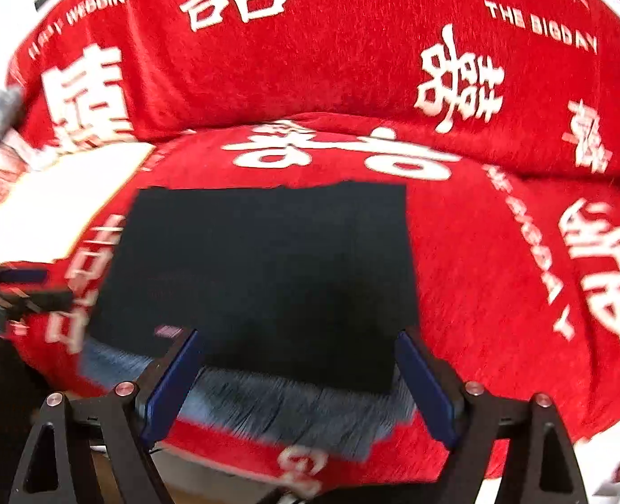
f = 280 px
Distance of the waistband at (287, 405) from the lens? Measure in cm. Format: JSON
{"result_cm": 14.2}
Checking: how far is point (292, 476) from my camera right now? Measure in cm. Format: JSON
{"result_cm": 18.1}
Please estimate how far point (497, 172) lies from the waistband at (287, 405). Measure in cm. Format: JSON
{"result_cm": 44.7}
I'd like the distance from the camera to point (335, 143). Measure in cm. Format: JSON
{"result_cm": 40.8}
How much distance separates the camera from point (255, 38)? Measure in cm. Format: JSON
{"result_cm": 36.4}
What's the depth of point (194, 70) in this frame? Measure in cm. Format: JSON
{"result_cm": 40.6}
